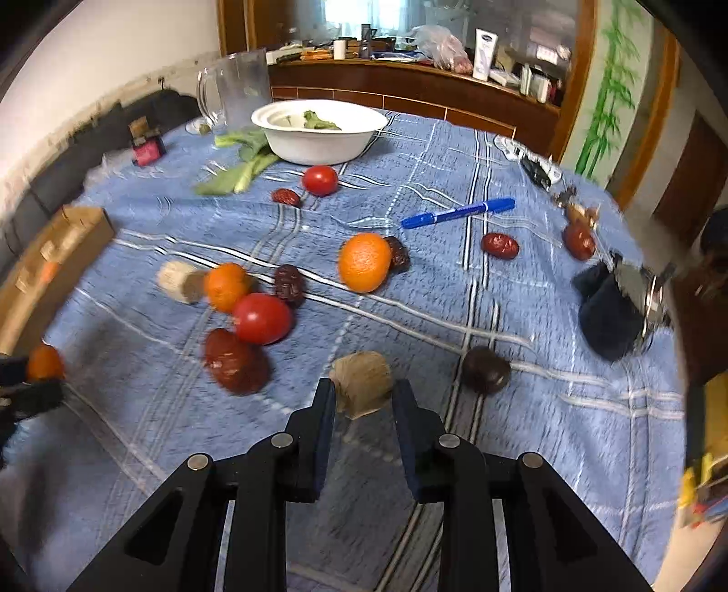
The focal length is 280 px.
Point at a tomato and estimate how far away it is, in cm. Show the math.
Pixel: (262, 318)
Edges: (255, 344), (270, 294)
Size in the image = √((270 - 255)² + (344 - 294)²) = 52 px
True size ≈ 2.8 cm
Depth = focal length · true size / size in the image = 280 · 2.8 / 52 = 15.1 cm
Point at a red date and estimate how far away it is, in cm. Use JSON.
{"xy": [235, 362], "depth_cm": 12.5}
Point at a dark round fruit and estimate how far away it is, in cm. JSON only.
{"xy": [486, 368], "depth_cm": 13.0}
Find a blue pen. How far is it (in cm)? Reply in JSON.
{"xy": [457, 212], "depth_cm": 22.5}
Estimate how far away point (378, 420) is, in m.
0.132
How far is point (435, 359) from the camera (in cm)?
15.1
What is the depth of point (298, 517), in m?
0.102
